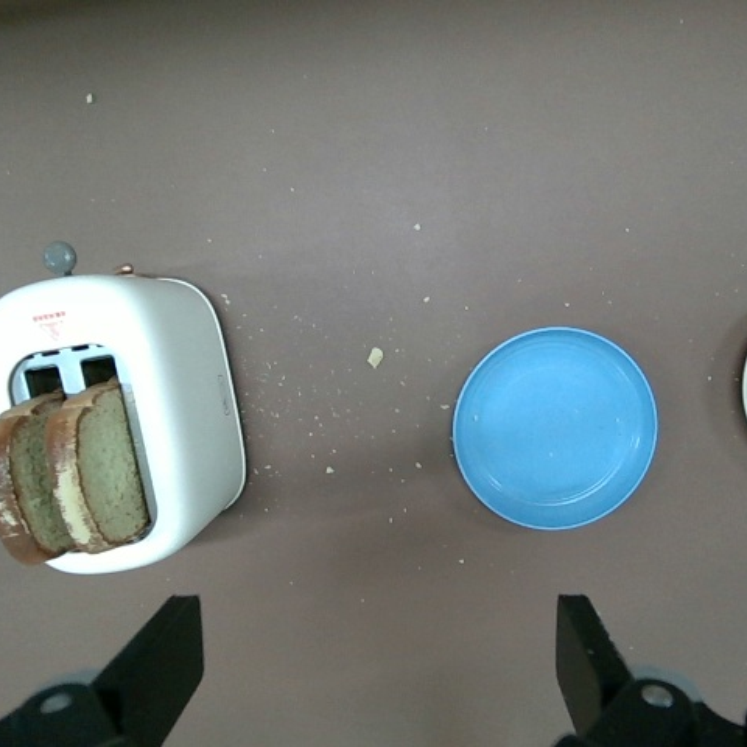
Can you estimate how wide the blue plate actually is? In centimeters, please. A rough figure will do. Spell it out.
twenty centimetres
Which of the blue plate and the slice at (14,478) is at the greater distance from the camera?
the blue plate
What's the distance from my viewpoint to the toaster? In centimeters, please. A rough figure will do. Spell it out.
forty-three centimetres
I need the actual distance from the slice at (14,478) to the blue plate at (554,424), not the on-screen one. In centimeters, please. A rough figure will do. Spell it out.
forty-five centimetres
